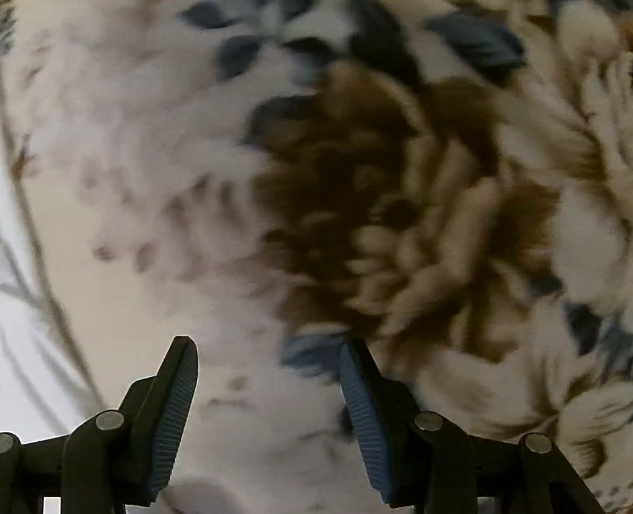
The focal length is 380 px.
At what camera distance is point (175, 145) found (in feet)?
0.617

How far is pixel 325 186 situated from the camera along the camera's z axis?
183mm

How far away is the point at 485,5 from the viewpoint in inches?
5.82

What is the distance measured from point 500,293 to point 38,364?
13.20 inches

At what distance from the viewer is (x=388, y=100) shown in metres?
0.168

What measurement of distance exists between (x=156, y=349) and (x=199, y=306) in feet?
0.156

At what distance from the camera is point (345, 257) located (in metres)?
0.190

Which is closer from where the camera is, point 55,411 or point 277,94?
point 277,94

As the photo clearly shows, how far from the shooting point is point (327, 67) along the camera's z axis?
168 mm

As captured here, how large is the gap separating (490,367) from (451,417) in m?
0.038

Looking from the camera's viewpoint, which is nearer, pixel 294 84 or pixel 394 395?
pixel 394 395

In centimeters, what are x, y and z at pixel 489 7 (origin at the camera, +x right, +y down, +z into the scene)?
(9.2, -12.3, 14.8)

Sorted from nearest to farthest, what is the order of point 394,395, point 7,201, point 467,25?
1. point 394,395
2. point 467,25
3. point 7,201

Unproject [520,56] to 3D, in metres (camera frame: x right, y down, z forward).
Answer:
(0.105, -0.097, 0.152)

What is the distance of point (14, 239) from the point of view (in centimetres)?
21.9

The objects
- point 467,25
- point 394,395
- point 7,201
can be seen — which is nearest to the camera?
point 394,395

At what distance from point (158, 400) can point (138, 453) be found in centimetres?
1.8

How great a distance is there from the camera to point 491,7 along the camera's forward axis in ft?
0.484

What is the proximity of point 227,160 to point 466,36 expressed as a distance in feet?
0.452

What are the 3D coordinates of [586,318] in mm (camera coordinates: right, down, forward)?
(157, 36, 178)

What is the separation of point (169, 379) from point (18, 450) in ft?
0.147

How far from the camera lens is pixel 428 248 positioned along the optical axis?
0.599 ft

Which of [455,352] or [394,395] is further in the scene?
[455,352]
